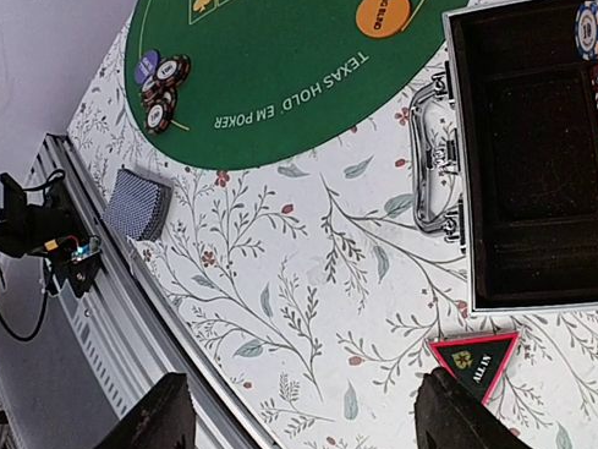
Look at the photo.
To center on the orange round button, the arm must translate right.
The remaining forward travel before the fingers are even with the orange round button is 29 centimetres.
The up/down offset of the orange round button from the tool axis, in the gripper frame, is 8 centimetres up.
